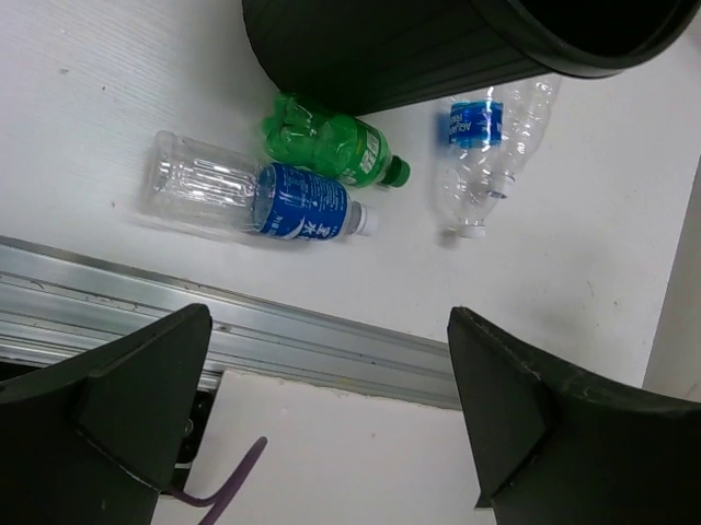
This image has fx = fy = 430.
Q1. Could you estimate how far the spot at x=532, y=391 is from the camera? Measure in centimeters. A rough figure will do. Use a full sentence.
A1. The camera sees the spot at x=532, y=391 at a depth of 8 centimetres.

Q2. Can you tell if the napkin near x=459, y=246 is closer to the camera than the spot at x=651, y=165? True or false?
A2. I don't see the napkin anywhere in the frame.

Q3. What's the depth of the bottles near x=287, y=201 in this frame? Measure in centimeters. A rough figure will do. Use a full sentence.
A3. From the viewpoint of this photo, the bottles near x=287, y=201 are 36 centimetres away.

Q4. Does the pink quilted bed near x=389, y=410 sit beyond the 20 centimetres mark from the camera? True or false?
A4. I don't see any pink quilted bed in this image.

